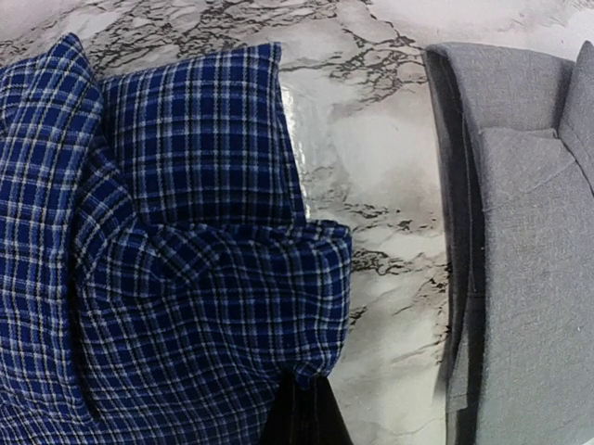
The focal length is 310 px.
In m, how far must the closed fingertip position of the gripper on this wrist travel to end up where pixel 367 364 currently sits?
0.028

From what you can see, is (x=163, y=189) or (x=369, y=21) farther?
(x=369, y=21)

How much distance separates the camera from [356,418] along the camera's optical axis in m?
0.110

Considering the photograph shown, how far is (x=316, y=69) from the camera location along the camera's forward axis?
0.325 feet

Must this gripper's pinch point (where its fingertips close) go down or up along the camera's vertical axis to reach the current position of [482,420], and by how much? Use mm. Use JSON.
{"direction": "down", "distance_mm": 22}

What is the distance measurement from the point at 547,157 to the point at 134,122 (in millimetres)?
130

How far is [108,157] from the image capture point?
0.067 metres

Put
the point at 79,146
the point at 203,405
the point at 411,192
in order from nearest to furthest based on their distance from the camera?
1. the point at 79,146
2. the point at 203,405
3. the point at 411,192

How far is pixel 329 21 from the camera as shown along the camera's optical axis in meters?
0.098

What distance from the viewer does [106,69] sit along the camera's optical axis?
9.0 centimetres

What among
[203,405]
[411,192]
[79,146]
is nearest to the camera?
[79,146]

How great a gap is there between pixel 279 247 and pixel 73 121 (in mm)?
60

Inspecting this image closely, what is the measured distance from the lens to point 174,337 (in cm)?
7.8

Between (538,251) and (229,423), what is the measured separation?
0.117 metres

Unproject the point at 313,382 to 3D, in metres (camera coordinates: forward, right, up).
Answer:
(0.084, 0.003, -0.045)

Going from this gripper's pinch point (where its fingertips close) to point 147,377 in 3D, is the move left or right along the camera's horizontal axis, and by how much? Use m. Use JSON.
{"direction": "left", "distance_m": 0.046}

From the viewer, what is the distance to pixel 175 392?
0.079 m

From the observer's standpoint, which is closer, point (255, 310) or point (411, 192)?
point (255, 310)

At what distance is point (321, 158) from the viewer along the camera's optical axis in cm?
10.1

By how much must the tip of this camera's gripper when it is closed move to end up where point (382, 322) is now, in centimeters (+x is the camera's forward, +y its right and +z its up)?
(1.5, 2.8, 1.9)

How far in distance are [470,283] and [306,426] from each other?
0.075 meters

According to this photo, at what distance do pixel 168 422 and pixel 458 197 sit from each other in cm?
12.7

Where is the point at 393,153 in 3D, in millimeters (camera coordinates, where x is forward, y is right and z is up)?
(104, 31, 26)

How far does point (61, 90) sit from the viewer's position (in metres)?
0.054

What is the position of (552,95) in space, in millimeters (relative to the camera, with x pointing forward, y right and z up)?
(90, 100, 53)
